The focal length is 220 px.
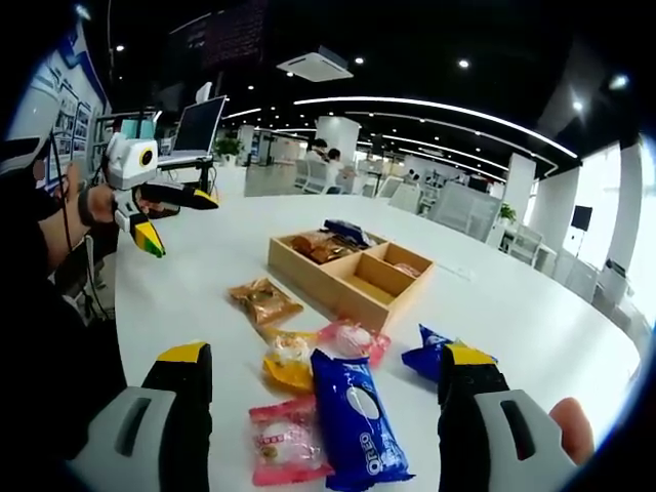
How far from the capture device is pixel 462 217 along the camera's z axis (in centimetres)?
112.4

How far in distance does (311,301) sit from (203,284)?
14.7 centimetres

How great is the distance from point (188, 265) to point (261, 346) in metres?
0.188

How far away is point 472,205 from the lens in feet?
3.586

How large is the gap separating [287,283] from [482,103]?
4105 millimetres

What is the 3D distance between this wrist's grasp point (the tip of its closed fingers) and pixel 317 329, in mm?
107

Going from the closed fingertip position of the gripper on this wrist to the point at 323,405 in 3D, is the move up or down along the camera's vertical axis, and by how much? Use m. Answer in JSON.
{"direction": "down", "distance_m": 0.052}

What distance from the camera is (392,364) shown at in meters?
0.193

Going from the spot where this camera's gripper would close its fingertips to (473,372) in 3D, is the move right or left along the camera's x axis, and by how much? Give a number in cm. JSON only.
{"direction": "right", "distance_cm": 5.2}

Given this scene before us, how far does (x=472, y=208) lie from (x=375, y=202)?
62.8cm

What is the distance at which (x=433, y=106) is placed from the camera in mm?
3002

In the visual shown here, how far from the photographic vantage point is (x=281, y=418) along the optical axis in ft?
0.363

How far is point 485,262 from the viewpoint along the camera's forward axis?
56.6 centimetres

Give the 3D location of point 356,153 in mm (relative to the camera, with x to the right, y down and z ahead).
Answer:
(758, -2417, 5015)

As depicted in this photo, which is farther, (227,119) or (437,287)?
(227,119)

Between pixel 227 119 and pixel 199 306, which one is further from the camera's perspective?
pixel 227 119

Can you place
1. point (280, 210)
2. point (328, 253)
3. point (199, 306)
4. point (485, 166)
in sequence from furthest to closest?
1. point (485, 166)
2. point (280, 210)
3. point (328, 253)
4. point (199, 306)

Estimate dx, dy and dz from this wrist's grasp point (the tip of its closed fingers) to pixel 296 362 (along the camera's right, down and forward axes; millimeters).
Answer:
(-36, 39, 34)

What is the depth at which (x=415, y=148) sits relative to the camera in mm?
4700

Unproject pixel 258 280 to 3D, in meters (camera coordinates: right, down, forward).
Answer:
(-0.089, 0.041, 0.274)

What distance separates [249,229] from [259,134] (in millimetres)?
5339

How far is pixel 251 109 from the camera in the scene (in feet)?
14.974

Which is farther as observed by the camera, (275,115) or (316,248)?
(275,115)

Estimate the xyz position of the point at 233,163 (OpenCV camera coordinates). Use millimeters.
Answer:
(-938, -870, 1922)

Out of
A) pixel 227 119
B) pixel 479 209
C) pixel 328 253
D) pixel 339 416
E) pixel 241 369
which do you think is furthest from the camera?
pixel 227 119

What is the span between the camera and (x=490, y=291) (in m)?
0.382

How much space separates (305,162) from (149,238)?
3.594 metres
